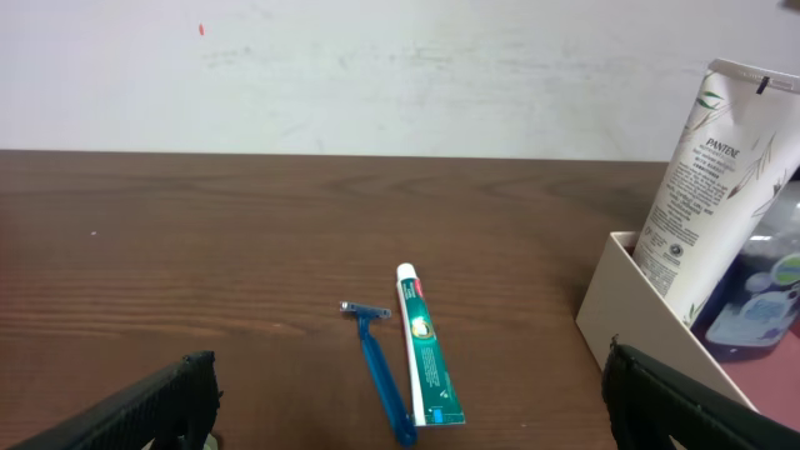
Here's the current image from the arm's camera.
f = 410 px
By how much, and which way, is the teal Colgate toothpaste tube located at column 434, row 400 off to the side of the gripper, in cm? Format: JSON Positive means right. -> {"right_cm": 2.1}
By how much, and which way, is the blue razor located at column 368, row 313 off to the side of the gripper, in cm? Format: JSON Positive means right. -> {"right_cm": -2.8}
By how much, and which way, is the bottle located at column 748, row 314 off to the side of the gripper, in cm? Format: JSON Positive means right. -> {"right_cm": 23.6}
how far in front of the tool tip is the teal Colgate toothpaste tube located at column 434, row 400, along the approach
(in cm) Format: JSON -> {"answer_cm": 11.6}
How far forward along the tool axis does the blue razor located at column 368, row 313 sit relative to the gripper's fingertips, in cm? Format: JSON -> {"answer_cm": 19.9}
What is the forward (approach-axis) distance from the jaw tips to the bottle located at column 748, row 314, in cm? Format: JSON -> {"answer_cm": 14.9}
